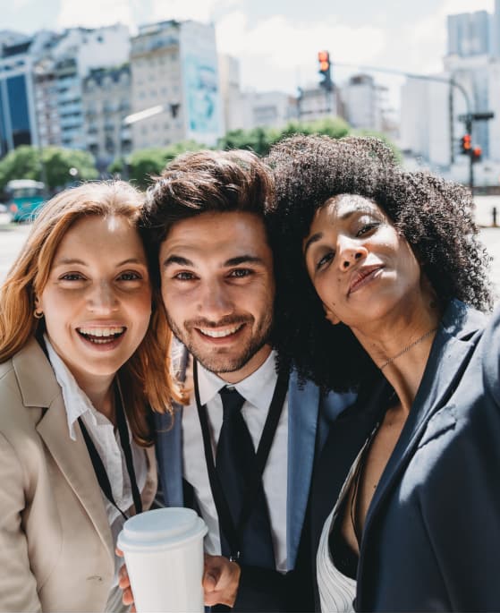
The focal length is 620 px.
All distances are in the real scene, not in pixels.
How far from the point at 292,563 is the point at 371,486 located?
552mm

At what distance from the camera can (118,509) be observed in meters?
2.51

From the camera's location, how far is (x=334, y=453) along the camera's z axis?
95.7 inches

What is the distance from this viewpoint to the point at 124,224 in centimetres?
274

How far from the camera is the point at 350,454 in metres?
2.37

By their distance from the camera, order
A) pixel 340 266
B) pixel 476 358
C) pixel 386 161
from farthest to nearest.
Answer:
pixel 386 161
pixel 340 266
pixel 476 358

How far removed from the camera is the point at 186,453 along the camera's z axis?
2873 mm

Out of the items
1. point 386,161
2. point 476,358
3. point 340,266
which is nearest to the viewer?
point 476,358

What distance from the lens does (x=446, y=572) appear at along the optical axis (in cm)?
166

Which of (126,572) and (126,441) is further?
(126,441)

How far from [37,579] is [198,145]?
6914 cm

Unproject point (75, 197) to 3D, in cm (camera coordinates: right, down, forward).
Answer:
(-76, -47, 269)

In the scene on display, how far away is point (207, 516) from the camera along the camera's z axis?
9.17ft

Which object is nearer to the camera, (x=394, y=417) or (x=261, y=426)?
(x=394, y=417)

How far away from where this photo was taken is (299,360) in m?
2.77

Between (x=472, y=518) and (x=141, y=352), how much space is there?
1860mm

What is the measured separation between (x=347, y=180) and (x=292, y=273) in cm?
46

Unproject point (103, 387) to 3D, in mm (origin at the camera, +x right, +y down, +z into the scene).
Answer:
(-660, 366, 2783)

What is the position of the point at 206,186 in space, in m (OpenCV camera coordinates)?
(-0.20, -0.55, 2.82)

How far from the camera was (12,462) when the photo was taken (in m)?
2.15

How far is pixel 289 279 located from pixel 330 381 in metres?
0.48

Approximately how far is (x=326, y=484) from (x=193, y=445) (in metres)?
0.73

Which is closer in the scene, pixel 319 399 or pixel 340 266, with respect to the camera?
pixel 340 266
